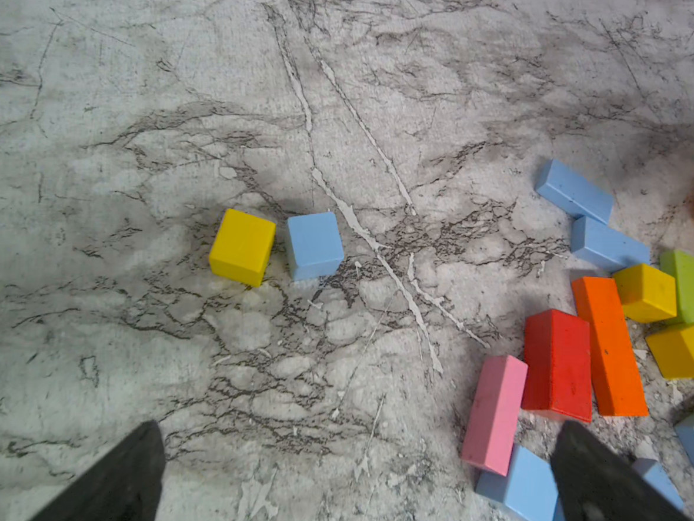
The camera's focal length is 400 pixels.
the red block at (x=557, y=335) forward separation from the gripper tips along the gripper's axis (mm)	127
lateral correction for the yellow cube at (x=243, y=242)	left
the matte blue cube at (x=313, y=232) ahead of fingertips along the tool axis (mm)	140
lateral correction for the red block at (x=557, y=335) (mm)	right 128
the matte blue cube at (x=313, y=232) side relative to gripper (left/right)	left
